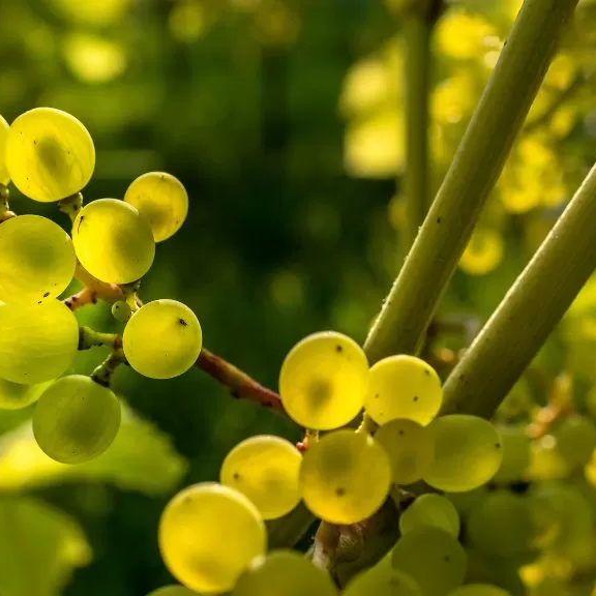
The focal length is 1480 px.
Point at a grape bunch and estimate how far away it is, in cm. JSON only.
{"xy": [48, 266], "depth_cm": 23.8}
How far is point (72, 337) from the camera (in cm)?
24.6
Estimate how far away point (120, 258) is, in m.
0.238
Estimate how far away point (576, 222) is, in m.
0.239
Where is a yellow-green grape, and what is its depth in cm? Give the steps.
Position in the image: (210, 537)
Edges: (186, 586), (232, 488)
Apparent span = √((232 - 186)² + (586 - 488)²) = 108 px
Real span ≈ 1.6 cm
Distance = focal length × real span / apparent span = 1480 × 1.6 / 108 = 21.9 cm
